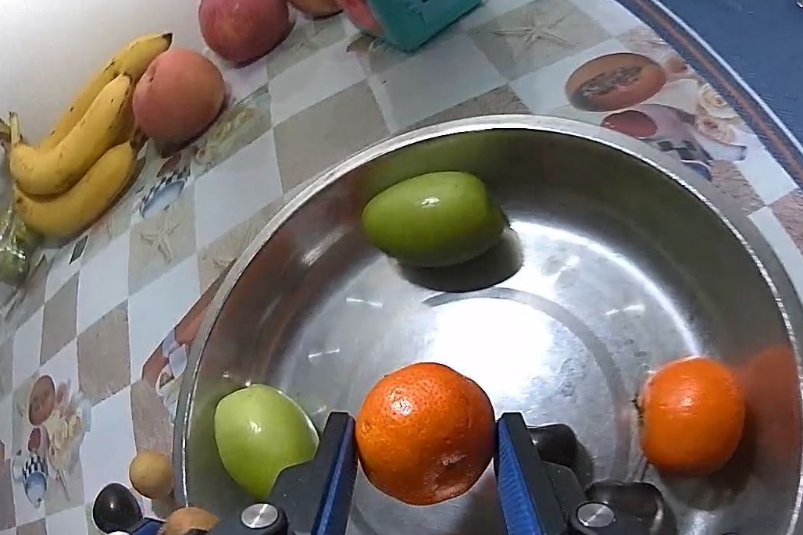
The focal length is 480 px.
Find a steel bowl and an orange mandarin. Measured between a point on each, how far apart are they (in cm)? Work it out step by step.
Steel bowl: at (754, 324), depth: about 12.4 cm
Orange mandarin: at (427, 433), depth: about 10.9 cm
Gap in the image plane: about 10.6 cm
Depth gap = 12.4 - 10.9 = 1.5 cm
Total distance = sqrt(gap in the image plane^2 + depth gap^2) = sqrt(10.6^2 + 1.5^2) = 10.7 cm
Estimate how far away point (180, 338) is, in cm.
24.1
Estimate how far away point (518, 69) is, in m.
0.225
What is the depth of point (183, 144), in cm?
32.0
